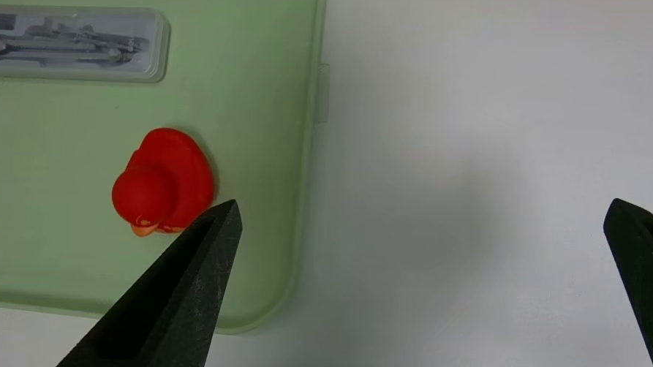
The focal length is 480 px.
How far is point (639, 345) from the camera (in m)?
0.214
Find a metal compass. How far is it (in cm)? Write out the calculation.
Position in the image: (50, 43)
Edge pixels: (46, 62), (48, 22)
Apparent size = √((48 − 46)² + (62 − 22)²) = 40 px
True size ≈ 2.1 cm
Depth = focal length × true size ÷ apparent size = 480 × 2.1 ÷ 40 = 25.2 cm
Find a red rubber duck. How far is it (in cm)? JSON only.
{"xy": [163, 181], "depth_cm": 21.4}
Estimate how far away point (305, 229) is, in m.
0.238
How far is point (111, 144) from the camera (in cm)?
25.4
